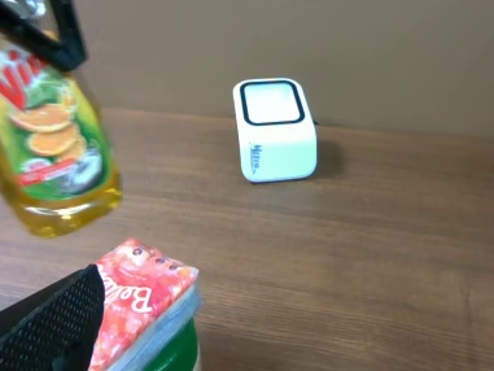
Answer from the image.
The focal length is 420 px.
To bring the tool in line with the yellow bottle seen at <26, 105>, nudge it left.
